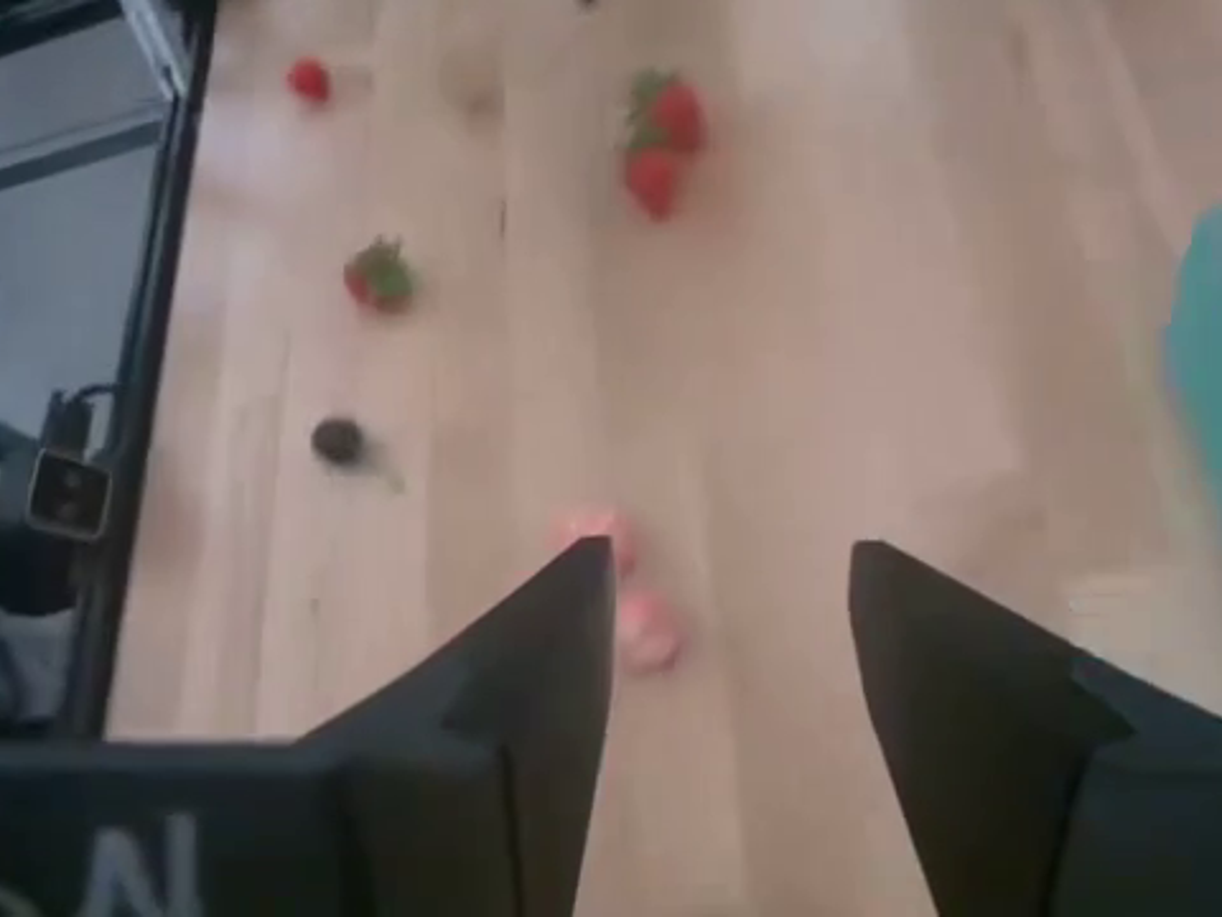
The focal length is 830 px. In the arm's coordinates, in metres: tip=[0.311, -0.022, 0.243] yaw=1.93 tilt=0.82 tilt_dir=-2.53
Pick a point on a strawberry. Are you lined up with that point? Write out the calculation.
Strawberry: pixel (375, 271)
Going straight down, the gripper lands at: (852, 752)
Gap right in the image: about -0.227 m
Gap up in the image: about 0.248 m
Image right, in the arm's axes = (cos(yaw), sin(yaw)) = (cos(1.93), sin(1.93)) = (-0.352, 0.936)
Image up, in the arm's axes = (-sin(yaw), cos(yaw)) = (-0.936, -0.352)
Move = gap right * image right + gap up * image up = -0.227 * (-0.352, 0.936) + 0.248 * (-0.936, -0.352) = (-0.152, -0.300) m
Target = tip + move = (0.311, -0.022) + (-0.152, -0.300) = (0.159, -0.322) m
Length of the move = sqrt((-0.152)^2 + (-0.300)^2) = 0.336 m
Lined up (within 0.02 m)? 0.336 >= 0.02, so no
